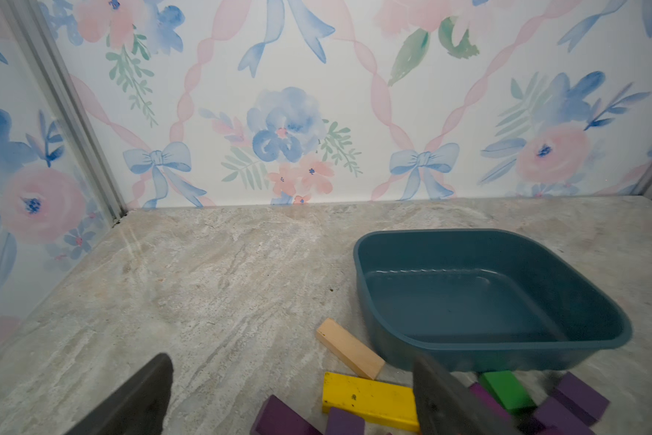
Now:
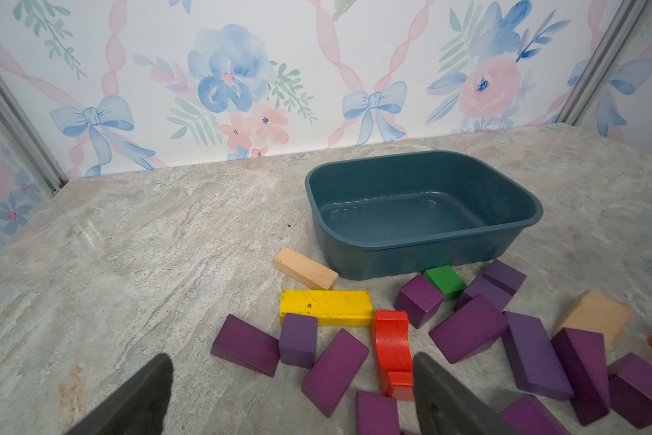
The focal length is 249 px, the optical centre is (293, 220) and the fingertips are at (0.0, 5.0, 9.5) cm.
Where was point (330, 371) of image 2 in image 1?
out of view
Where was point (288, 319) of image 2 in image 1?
[333, 415]
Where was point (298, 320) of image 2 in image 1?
[345, 420]
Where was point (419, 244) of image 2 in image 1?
[479, 351]
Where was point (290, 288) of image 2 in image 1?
[332, 368]
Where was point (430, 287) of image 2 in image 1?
[490, 399]
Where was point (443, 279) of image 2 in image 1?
[506, 391]
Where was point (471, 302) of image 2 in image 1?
[544, 432]
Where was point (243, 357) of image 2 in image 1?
out of view
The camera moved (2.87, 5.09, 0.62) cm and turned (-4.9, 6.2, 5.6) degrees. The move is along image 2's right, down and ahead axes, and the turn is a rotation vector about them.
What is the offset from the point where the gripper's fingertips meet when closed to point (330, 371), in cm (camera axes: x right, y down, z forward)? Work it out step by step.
Match in image 1: out of view, so can't triangulate
Depth by eye: about 20.0 cm
Right of the camera: about 3.0 cm
Down from the camera: about 11.4 cm
From the fingertips = (right, down, depth) - fingertips = (3.0, 11.4, 20.0) - (0.0, 5.0, 9.5) = (3.0, 6.4, 10.5) cm
Between the fingers? no
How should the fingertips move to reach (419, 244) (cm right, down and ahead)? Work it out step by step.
Match in image 1: (479, 351)
Lens distortion: small, but non-square pixels can throw off triangulation
Depth by eye: about 23.8 cm
Right of the camera = (x - centre x) * depth / focal length = (419 - 293) * 23.8 / 249 = 12.0 cm
Down from the camera = (y - centre y) * depth / focal length = (244 - 220) * 23.8 / 249 = 2.3 cm
From the fingertips = (right, down, depth) - fingertips = (12.0, 2.3, 23.8) - (0.0, 5.0, 9.5) = (12.0, -2.7, 14.3) cm
Between the fingers? no
